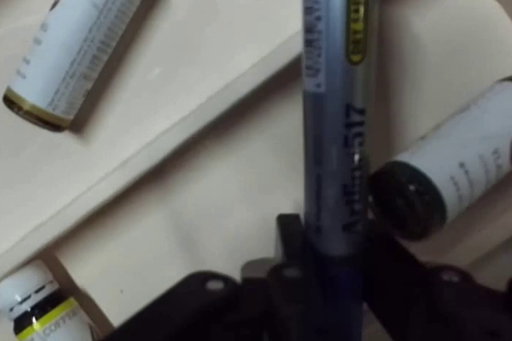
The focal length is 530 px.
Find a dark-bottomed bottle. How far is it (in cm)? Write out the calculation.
Position in the image: (478, 145)
Endpoints: (458, 111), (505, 175)
Size in the image = √((505 − 458)² + (175 − 111)²) = 79 px
True size ≈ 2.3 cm
Distance from the camera = focal length × true size ÷ size in the image = 530 × 2.3 ÷ 79 = 15.4 cm
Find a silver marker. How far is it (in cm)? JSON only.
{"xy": [340, 88], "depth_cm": 12.9}
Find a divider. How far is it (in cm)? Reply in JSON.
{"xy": [126, 175], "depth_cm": 19.3}
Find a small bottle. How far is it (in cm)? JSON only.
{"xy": [78, 36], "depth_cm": 17.9}
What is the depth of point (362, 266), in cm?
14.8
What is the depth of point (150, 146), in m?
0.19
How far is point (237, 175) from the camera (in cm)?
19.7
